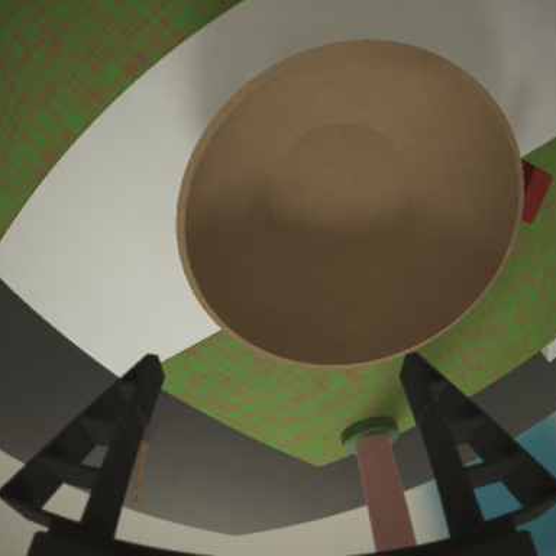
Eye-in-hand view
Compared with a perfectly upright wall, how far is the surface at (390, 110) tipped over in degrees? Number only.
50
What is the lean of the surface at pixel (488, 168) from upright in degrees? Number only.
20
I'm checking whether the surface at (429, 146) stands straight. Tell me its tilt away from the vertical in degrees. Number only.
49
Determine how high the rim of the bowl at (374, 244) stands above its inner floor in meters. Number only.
0.074
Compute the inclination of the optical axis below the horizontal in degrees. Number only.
54
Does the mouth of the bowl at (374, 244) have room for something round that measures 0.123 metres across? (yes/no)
Yes
